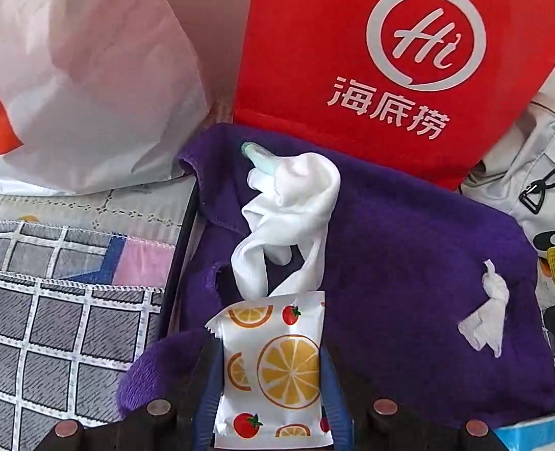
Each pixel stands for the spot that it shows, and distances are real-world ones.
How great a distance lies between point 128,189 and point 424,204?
0.256 meters

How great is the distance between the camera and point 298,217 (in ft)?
0.565

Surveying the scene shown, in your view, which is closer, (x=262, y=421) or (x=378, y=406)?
(x=378, y=406)

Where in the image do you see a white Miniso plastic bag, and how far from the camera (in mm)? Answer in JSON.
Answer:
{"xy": [60, 68], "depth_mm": 103}

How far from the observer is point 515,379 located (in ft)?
0.655

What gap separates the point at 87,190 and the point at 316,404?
20.1 cm

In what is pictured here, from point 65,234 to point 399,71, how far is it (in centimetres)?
26.2

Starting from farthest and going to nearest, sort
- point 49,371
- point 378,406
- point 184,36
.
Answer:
point 184,36 > point 49,371 > point 378,406

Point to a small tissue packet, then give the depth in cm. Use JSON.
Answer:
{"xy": [274, 369], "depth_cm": 10.7}

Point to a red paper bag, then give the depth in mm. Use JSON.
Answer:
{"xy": [402, 42], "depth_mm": 167}

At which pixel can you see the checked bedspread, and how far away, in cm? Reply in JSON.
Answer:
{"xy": [19, 333], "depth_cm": 14.8}

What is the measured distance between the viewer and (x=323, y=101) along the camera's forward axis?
21.7 cm

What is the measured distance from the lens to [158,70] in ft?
0.546

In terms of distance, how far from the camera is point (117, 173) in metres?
0.195

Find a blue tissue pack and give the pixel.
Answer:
(534, 450)

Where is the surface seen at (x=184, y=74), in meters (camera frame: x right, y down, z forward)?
(-0.062, -0.106, 0.192)

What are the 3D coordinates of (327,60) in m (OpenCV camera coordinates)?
(0.034, -0.112, 0.189)

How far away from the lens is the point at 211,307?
17.2 centimetres

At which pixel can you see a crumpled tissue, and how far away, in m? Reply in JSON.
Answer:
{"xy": [486, 318], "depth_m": 0.226}

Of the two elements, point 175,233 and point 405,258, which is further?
point 405,258

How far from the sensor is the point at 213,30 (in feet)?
0.691

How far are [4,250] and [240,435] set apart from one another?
8.52 inches

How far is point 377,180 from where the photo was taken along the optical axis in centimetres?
25.8
